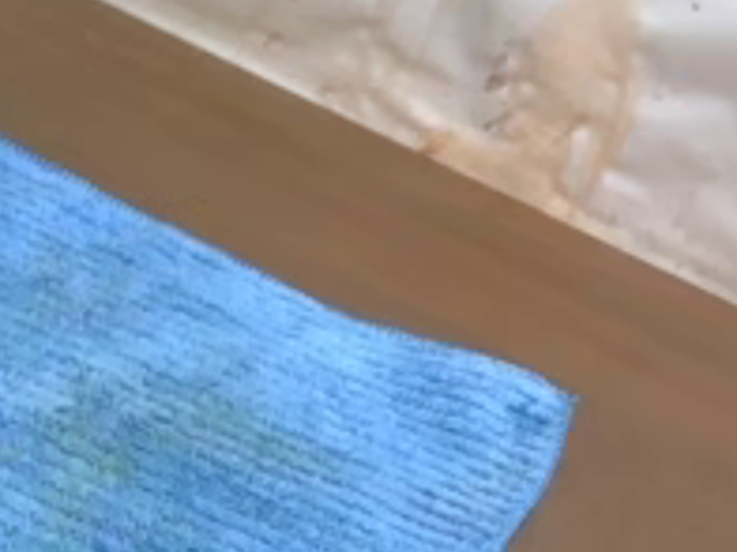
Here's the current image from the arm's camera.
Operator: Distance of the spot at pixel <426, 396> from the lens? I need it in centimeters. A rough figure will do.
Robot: It's 44cm away.
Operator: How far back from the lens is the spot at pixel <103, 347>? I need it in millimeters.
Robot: The depth is 419mm.
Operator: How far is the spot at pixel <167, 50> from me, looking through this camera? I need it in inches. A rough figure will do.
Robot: It's about 25in away.
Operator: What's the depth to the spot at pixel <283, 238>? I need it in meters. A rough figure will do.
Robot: The depth is 0.52m.
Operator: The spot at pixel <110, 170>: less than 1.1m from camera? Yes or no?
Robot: Yes.
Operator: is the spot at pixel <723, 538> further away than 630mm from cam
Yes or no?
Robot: No.
